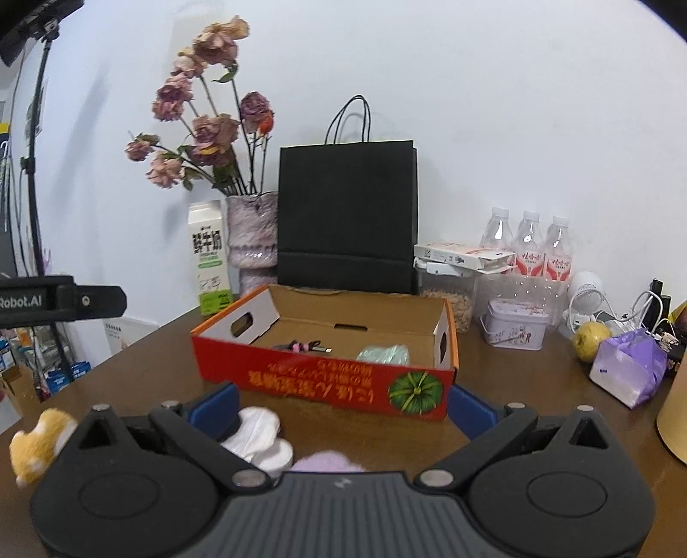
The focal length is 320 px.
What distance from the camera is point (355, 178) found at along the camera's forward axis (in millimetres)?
508

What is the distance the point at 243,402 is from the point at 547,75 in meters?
0.781

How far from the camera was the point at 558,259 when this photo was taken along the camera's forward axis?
19.40 inches

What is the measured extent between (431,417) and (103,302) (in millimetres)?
328

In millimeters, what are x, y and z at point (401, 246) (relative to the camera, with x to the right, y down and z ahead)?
(94, -104, 516)

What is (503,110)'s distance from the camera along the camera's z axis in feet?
1.536

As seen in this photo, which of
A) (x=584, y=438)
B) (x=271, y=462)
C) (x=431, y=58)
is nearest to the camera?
(x=584, y=438)

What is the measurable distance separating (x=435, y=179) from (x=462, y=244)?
139mm

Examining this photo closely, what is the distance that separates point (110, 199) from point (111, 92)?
1.397ft

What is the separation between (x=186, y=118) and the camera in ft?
2.204

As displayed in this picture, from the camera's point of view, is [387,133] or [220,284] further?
[220,284]

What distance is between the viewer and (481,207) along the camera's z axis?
1.824 ft

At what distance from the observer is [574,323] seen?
51.1 centimetres

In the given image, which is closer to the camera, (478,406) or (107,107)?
(478,406)

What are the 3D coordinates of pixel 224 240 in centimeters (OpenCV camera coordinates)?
(-24.3, -14.0, 60.4)

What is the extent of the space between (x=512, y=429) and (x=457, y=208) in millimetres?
578

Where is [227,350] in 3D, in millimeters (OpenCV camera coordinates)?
(-144, 50, 372)

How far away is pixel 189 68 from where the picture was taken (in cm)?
40.8

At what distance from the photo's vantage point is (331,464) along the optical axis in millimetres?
218

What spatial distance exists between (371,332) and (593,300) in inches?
17.22

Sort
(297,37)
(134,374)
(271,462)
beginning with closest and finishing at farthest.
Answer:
1. (271,462)
2. (134,374)
3. (297,37)

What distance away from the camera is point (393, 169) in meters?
0.475
